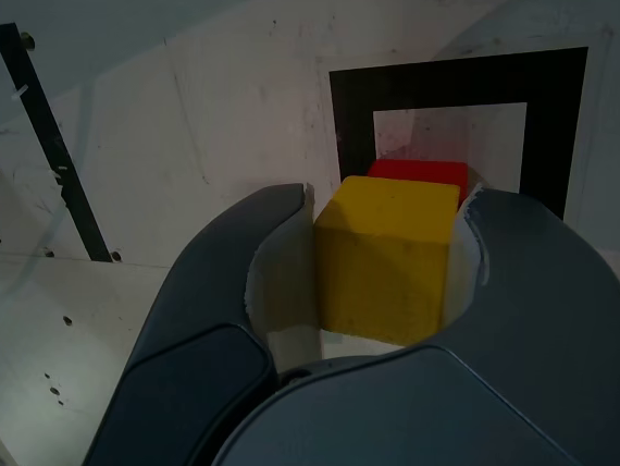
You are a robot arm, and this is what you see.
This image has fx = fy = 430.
is point 11,154 closer than 0.2 meters to the camera
no

what is distance of point 579,262 to the camera
I need it in meters. Leave out the unit.
0.075

What's the range from the camera to point 265,431 in meters? Leave out the unit.
0.056

Need to know the nearer one: point 504,281 or point 409,107.
point 504,281

Range to point 593,184 in meters? Leave out the unit.
0.170

How far away from the viewer does point 349,103 sit in meters? Leave out the unit.
0.187

distance point 593,184 and point 265,431
I need it in meters. Leave out the unit.
0.172

What is the Euclidean distance between point 11,154 and point 579,262 in meters? Leave out the unit.
0.319

